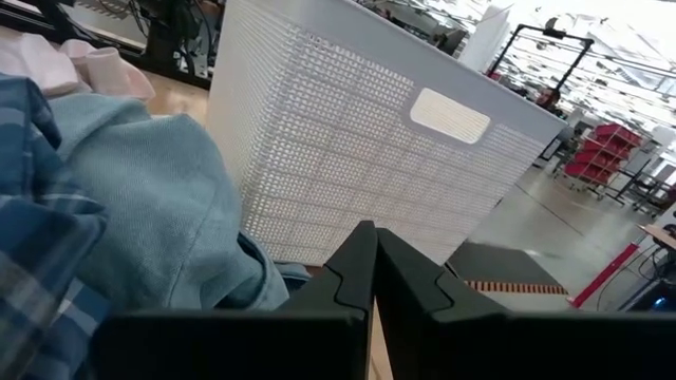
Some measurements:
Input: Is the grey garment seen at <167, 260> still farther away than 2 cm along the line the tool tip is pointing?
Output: yes
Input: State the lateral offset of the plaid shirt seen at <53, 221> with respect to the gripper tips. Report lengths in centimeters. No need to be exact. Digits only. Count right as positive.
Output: -8
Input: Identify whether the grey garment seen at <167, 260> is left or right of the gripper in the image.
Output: left
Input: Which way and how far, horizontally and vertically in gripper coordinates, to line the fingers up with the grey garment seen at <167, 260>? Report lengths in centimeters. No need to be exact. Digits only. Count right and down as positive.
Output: -9, 3
